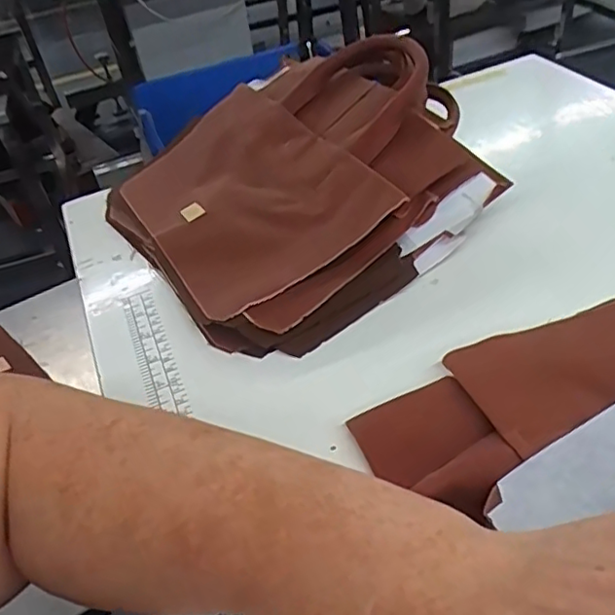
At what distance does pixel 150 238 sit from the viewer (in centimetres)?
46.0

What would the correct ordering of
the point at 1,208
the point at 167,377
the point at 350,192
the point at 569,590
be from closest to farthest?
the point at 569,590, the point at 167,377, the point at 350,192, the point at 1,208

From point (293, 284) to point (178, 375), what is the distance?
0.306 ft

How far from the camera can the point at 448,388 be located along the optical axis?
343mm

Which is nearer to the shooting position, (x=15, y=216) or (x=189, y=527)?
(x=189, y=527)

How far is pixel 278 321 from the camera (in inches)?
14.96

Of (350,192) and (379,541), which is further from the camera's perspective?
(350,192)

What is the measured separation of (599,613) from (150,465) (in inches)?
6.78

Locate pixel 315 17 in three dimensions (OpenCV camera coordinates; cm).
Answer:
(3.1, -109.8, 229.5)

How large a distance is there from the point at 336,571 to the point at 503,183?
30.8 cm

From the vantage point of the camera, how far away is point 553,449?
0.295 metres

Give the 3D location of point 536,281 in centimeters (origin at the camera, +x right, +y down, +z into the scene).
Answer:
(15.8, -1.8, 41.9)

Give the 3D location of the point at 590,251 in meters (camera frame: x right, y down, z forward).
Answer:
(0.200, -0.040, 0.429)

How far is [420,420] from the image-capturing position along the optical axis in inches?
13.05

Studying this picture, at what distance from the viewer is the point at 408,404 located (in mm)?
340

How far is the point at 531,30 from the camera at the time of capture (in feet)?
6.956

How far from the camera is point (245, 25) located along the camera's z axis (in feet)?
5.217

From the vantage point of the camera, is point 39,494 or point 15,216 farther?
point 15,216

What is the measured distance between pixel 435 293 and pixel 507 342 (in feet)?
0.222

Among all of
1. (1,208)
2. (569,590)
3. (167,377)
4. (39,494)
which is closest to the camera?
(569,590)

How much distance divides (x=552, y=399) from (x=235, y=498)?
0.177 metres

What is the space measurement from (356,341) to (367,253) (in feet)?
0.197

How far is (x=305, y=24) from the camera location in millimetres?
2259
